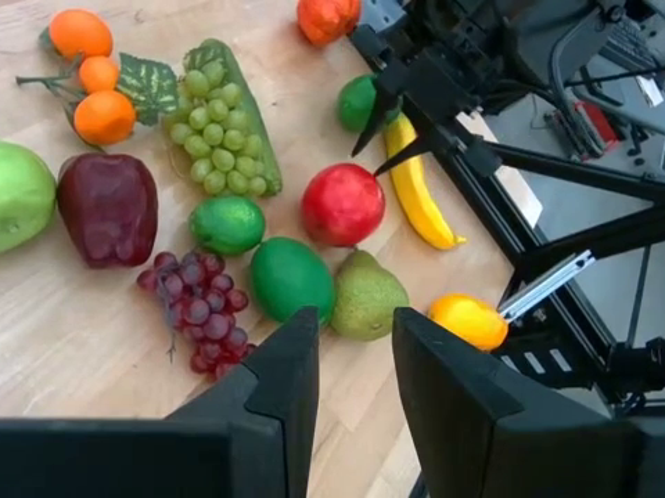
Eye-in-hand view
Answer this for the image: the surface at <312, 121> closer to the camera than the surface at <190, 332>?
No

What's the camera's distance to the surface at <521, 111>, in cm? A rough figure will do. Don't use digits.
Two hundred eighty centimetres

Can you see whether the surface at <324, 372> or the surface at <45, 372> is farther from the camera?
The surface at <324, 372>

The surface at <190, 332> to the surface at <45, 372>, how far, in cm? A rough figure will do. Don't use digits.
Ten centimetres

